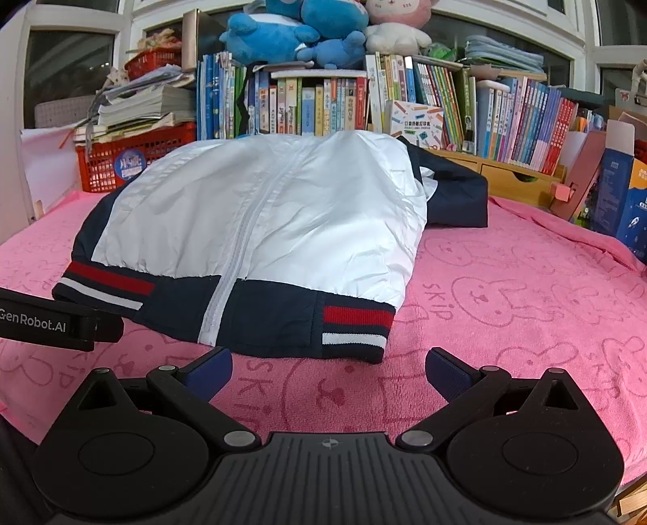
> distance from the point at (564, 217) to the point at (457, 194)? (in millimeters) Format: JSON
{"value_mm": 317}
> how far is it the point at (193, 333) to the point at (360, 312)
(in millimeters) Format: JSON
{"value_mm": 120}
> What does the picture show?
A black robotic gripper faces a white and navy jacket laid on a pink blanket, with books and plush toys behind it.
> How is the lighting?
Bright and fairly even.
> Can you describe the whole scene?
A white jacket with navy and red-striped trim lies on a pink, bunny-patterned blanket. Behind it are rows of books with plush toys on top, red baskets and windows. Black gripper jaws fill the bottom of the view, and another black device labelled "genrobot.ai" reaches in from the left.
